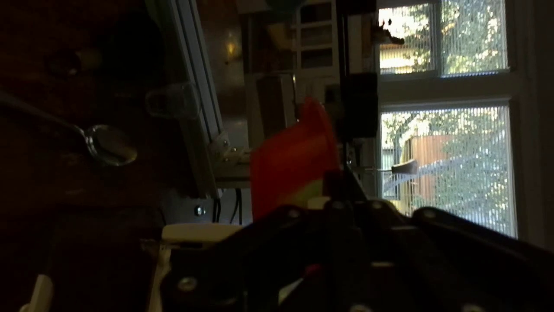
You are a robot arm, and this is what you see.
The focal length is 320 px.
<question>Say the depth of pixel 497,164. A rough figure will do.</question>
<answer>2.2 metres.</answer>
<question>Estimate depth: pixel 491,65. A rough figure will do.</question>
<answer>2.2 metres.</answer>
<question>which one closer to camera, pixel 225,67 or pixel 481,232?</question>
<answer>Pixel 481,232.</answer>
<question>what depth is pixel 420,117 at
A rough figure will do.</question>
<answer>2.3 metres.</answer>
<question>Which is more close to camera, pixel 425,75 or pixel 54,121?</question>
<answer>Pixel 54,121.</answer>
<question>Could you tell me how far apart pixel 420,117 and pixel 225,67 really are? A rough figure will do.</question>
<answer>1.9 metres.</answer>
